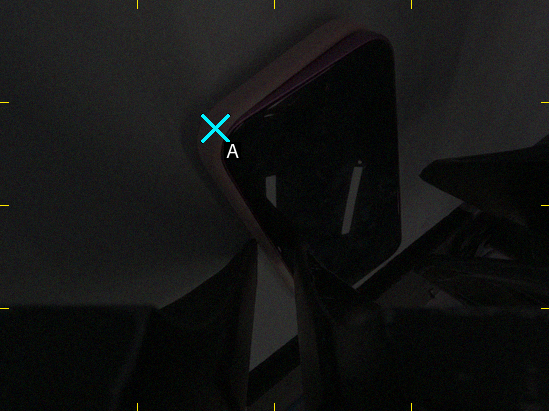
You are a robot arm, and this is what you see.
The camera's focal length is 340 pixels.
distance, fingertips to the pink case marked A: 6.7 cm
